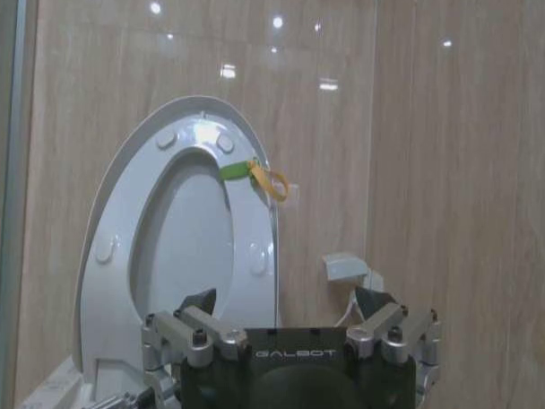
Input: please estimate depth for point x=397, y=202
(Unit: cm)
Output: 76.0 centimeters
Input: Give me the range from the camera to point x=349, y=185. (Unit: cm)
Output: 90.0 centimeters
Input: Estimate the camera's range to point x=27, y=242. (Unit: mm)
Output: 865 millimeters
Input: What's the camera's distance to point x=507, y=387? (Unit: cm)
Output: 38.1 centimeters
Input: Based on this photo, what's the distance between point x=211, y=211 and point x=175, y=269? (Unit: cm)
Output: 11.8 centimeters
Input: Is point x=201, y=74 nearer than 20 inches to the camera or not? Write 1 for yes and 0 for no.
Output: 0
